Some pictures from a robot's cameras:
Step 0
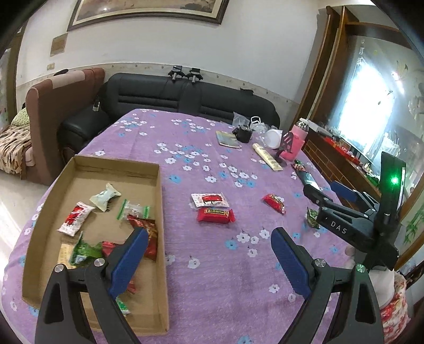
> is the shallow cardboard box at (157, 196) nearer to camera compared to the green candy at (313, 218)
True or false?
true
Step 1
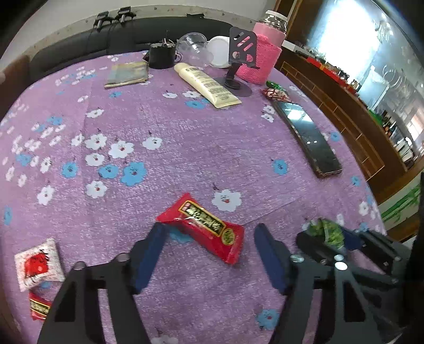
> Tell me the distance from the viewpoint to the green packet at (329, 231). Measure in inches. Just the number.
4.4
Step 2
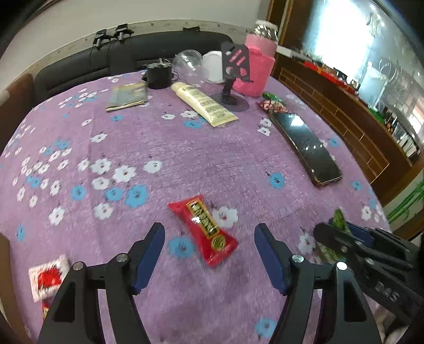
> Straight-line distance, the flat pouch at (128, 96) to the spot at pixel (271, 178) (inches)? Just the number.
11.9
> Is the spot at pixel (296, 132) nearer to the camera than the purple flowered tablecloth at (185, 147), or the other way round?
purple flowered tablecloth at (185, 147)
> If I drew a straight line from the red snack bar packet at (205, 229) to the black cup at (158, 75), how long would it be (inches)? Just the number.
12.8
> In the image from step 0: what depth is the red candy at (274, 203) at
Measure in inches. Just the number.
14.5
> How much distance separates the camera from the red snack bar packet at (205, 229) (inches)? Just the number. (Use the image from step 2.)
5.2
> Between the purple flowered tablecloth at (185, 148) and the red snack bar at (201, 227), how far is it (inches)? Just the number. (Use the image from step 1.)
3.5
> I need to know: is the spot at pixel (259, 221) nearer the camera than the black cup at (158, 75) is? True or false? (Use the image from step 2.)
true
